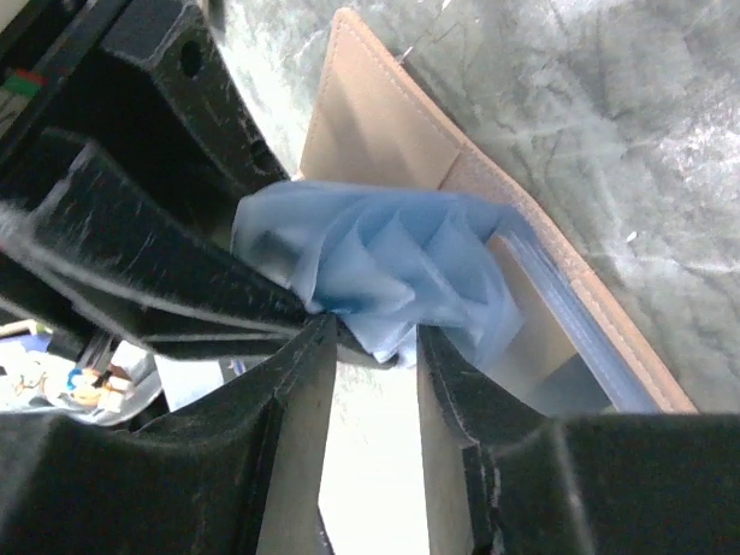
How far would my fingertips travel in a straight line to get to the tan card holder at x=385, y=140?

About 2.6 inches.

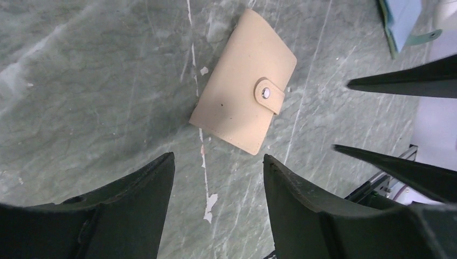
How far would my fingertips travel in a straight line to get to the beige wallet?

About 2.7 inches.

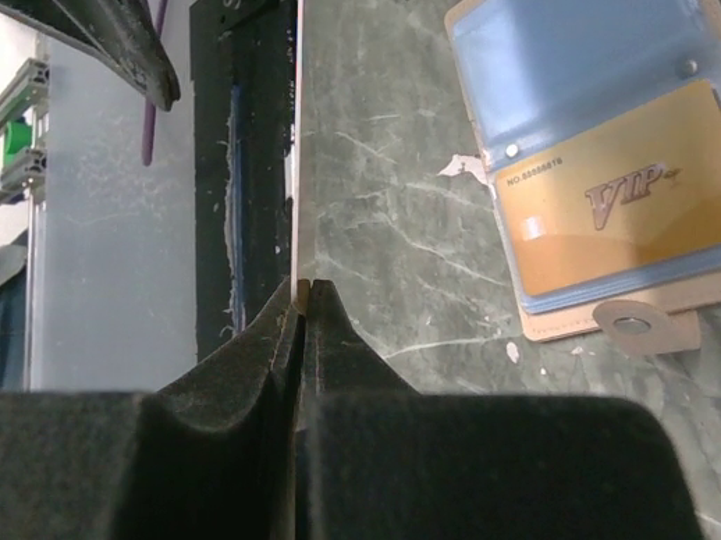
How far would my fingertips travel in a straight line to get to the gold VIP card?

About 5.4 inches.

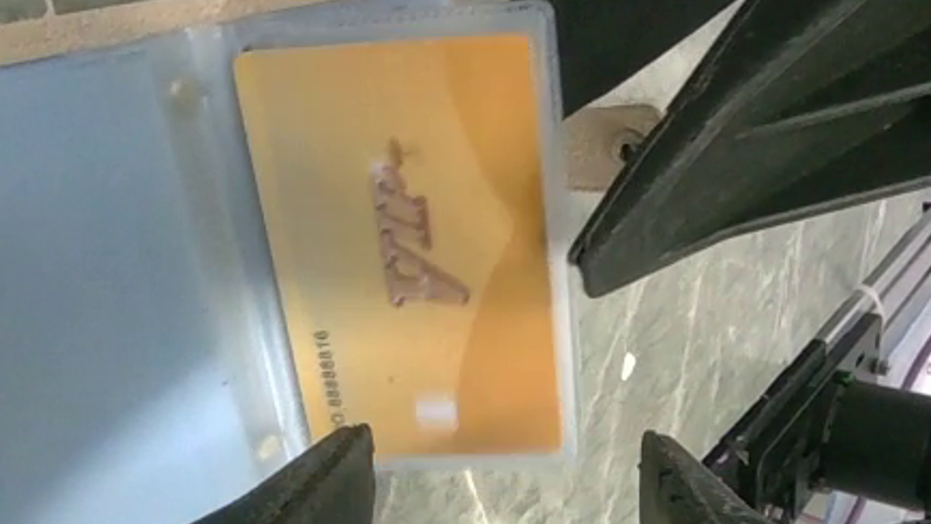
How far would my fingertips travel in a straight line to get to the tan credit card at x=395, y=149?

About 2.2 inches.

